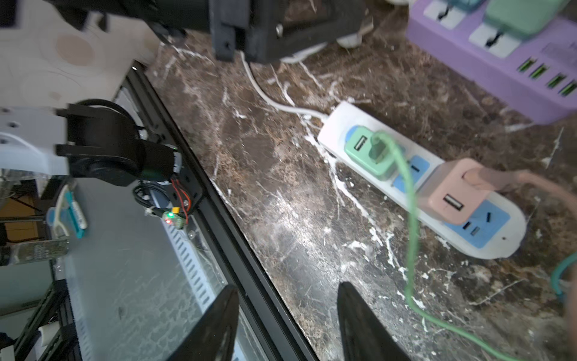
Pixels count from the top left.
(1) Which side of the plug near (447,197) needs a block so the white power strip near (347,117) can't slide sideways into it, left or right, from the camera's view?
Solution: left
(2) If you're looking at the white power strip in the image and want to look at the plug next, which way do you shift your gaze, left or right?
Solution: right
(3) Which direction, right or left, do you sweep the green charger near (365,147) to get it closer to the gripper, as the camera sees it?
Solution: left
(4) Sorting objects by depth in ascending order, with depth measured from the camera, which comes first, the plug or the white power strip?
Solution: the plug
